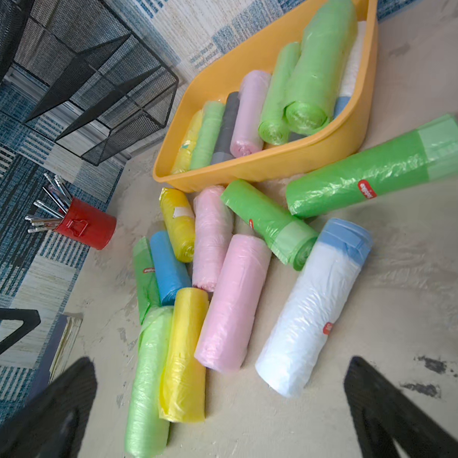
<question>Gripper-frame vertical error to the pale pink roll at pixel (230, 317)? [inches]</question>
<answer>Down: 4.3 in</answer>
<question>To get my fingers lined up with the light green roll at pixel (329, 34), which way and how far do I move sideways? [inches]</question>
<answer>Right: 4.5 in</answer>
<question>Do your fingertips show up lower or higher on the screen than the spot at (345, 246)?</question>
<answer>Lower</answer>
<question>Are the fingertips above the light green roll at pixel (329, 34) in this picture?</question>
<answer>No</answer>
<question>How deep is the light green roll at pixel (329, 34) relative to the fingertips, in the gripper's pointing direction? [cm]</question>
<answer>27.1 cm</answer>
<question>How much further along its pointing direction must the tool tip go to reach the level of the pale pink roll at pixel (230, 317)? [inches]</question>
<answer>5.4 in</answer>
